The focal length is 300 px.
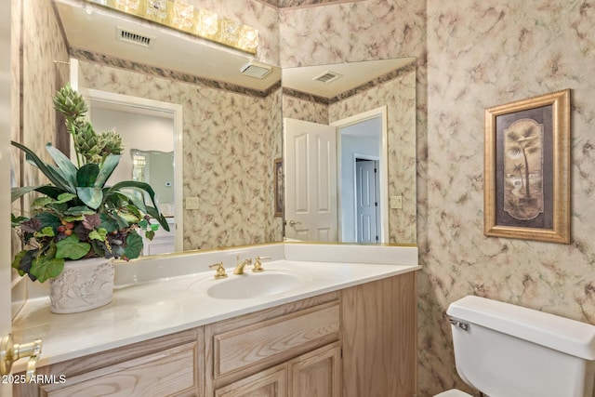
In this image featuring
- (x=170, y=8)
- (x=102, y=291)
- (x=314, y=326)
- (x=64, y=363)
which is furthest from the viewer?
(x=170, y=8)

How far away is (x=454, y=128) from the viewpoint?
57.5 inches

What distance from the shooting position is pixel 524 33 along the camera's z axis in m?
1.24

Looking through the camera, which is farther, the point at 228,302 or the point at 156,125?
the point at 156,125

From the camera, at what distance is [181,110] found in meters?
1.45

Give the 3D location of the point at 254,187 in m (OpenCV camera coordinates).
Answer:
(-0.25, -0.06, 1.70)

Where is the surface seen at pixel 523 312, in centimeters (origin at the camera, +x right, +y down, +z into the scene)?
(89, 45, 116)

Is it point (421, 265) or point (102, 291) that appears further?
point (421, 265)

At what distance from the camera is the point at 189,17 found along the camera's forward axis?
148 cm

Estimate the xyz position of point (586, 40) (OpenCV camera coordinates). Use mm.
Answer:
(1061, -581, 1086)

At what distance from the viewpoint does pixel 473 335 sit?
1.20 metres

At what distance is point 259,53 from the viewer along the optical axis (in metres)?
1.75

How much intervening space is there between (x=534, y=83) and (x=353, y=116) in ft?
2.67

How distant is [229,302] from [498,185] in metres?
1.24

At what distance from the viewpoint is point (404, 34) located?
5.38ft

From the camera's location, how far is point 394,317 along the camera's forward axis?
145cm

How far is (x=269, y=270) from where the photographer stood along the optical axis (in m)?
1.53

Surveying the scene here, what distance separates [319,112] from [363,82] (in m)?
0.30

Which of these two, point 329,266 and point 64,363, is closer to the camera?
point 64,363

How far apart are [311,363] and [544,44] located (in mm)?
1573

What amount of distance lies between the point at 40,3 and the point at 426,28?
67.9 inches

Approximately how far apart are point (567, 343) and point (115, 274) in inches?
66.0

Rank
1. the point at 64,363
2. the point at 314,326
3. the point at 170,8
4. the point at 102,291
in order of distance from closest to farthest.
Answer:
the point at 64,363 → the point at 102,291 → the point at 314,326 → the point at 170,8
